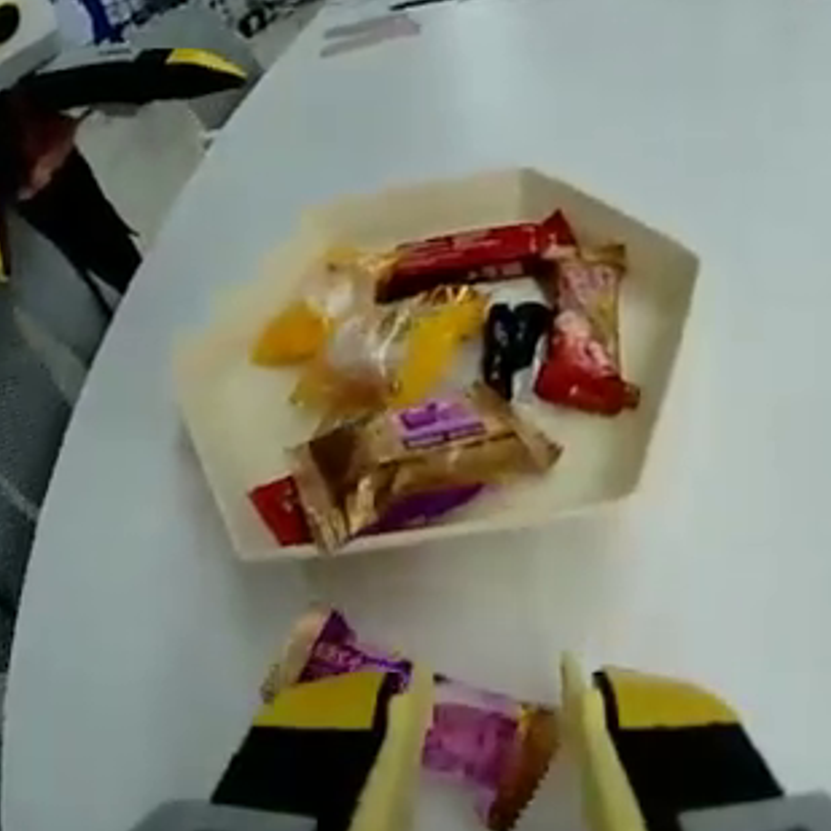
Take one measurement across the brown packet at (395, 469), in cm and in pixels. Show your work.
Real span ≈ 7.6 cm
Edges: (299, 501), (529, 425)
Apparent span = √((529 − 299)² + (501 − 425)²) = 242 px
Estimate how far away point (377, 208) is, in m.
0.274
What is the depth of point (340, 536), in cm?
14.9
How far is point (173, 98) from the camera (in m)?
0.238
